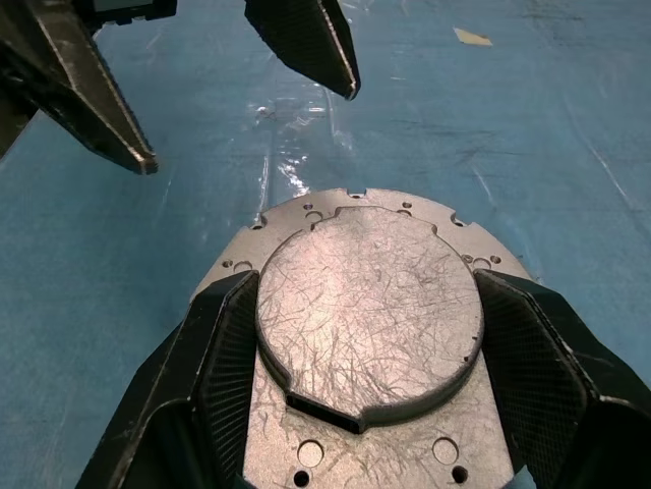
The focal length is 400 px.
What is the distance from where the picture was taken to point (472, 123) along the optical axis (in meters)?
0.226

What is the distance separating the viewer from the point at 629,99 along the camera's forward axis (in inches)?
9.96

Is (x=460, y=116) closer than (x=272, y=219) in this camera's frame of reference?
No

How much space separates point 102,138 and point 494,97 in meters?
0.237

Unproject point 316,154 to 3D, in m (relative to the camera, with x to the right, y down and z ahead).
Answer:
(-0.003, -0.047, 0.206)

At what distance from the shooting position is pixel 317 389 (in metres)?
0.079

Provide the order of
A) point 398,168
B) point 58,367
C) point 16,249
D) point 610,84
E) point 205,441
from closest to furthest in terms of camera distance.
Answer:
point 205,441
point 58,367
point 16,249
point 398,168
point 610,84

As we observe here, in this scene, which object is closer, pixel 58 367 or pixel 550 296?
pixel 550 296

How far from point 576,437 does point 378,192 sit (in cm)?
8.2

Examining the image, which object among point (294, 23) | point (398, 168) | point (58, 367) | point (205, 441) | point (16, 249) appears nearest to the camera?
point (205, 441)

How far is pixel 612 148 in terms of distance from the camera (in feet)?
0.717

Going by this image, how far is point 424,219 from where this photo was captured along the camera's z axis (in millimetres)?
118

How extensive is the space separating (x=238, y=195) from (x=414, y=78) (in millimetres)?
144

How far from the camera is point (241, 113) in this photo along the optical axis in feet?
0.744

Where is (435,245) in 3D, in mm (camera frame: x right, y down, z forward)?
(30, 0, 104)

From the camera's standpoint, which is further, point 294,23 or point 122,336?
point 122,336

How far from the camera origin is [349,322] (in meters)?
0.090

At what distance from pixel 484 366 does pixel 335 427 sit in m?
0.036

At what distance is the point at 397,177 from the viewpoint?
195 mm

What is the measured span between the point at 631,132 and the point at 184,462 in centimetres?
27.9

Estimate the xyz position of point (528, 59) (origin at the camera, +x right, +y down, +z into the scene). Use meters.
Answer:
(0.147, -0.132, 0.281)

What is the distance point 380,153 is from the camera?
0.207 metres
